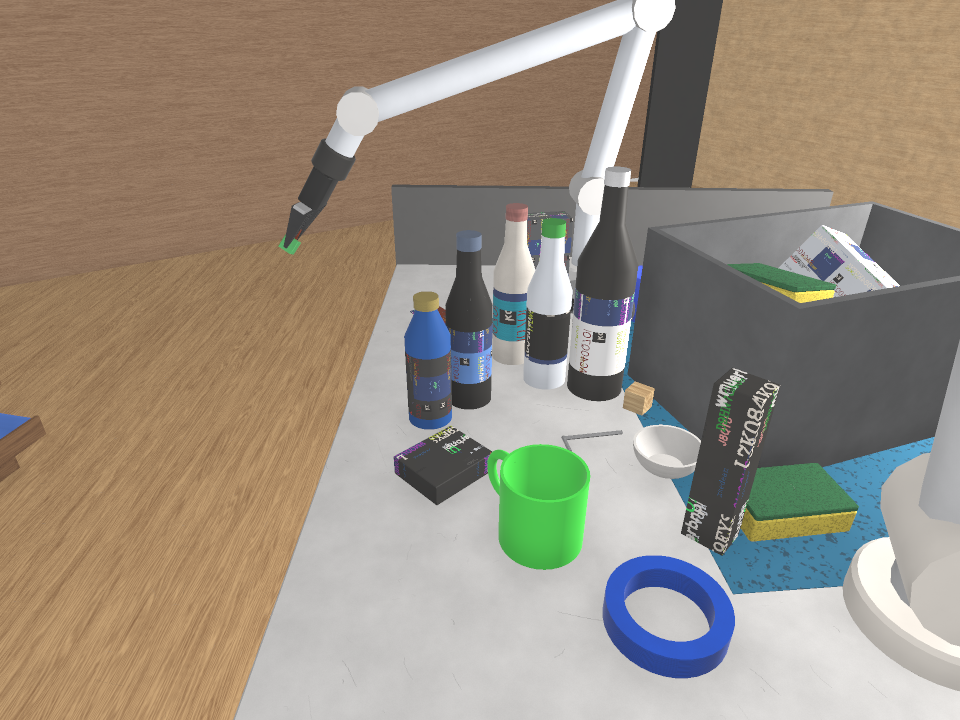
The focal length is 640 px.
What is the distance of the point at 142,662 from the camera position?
1435 millimetres

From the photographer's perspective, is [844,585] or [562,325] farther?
[562,325]

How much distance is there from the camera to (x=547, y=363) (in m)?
0.872

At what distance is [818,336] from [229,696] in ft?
4.462

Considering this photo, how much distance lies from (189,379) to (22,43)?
183.9 cm

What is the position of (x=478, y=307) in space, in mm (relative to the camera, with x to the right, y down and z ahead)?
(-2, -64, 781)

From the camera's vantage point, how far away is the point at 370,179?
160.60 inches

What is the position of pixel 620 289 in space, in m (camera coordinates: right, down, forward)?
(0.173, -0.087, 0.788)

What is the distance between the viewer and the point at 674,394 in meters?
0.825

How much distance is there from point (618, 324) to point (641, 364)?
0.103 metres

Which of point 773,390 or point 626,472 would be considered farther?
point 626,472

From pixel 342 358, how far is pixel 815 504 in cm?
220.2

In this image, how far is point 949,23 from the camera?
11.278 feet

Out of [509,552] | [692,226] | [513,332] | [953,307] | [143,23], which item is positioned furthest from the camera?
[143,23]

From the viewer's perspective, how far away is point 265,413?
2.292 m

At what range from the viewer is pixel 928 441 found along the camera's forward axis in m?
0.792

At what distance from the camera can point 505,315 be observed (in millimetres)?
913
